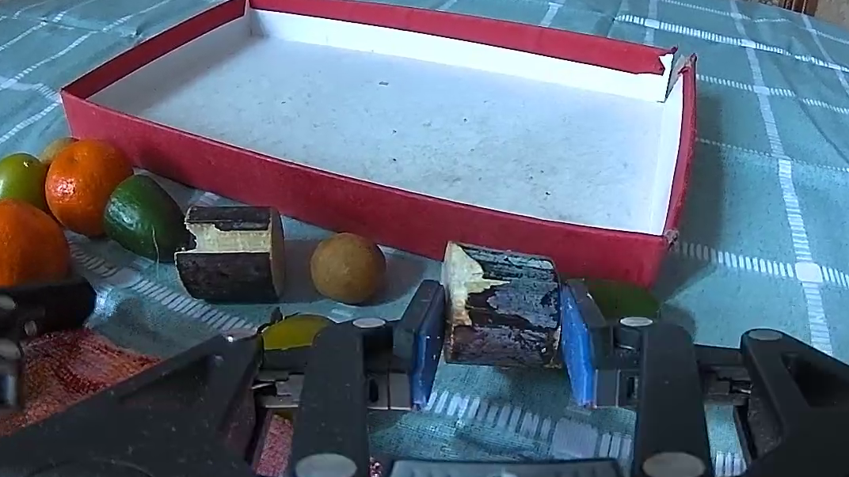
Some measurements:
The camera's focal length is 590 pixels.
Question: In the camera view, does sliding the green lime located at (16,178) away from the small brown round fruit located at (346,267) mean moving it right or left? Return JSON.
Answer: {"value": "left"}

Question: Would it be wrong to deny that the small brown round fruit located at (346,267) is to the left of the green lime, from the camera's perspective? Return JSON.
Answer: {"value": "no"}

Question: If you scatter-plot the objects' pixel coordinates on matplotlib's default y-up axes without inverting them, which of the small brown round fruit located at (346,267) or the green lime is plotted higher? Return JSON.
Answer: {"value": "the small brown round fruit"}

